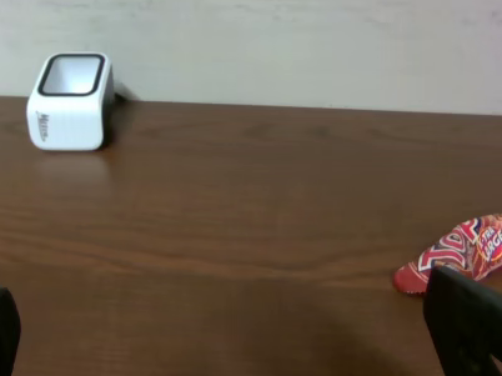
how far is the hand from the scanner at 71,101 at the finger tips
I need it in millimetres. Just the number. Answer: 419
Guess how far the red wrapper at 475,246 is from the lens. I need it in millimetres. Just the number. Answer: 315
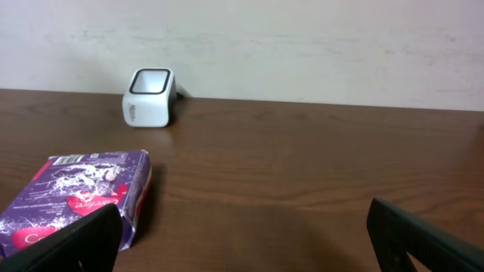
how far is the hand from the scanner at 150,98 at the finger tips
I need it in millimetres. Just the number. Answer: 417
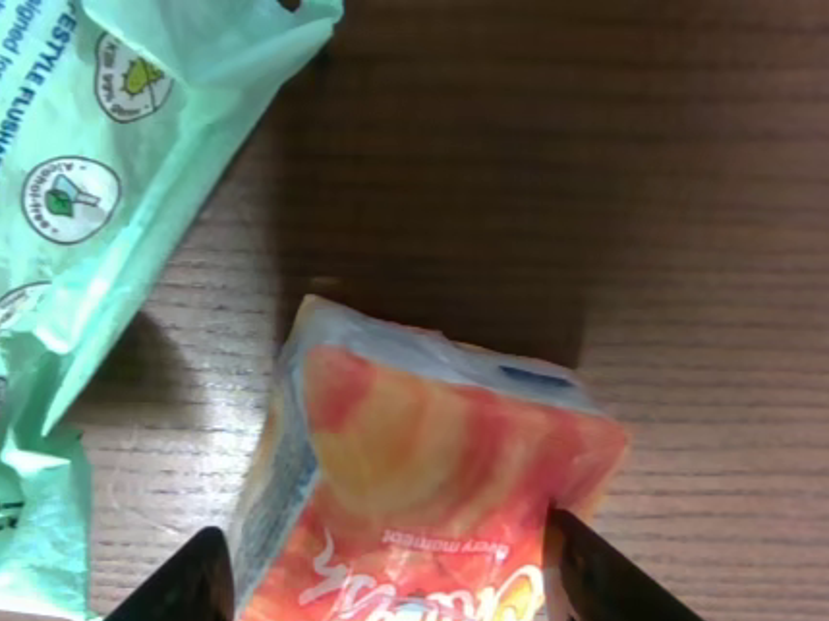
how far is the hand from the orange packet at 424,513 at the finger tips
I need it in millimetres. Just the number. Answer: 16
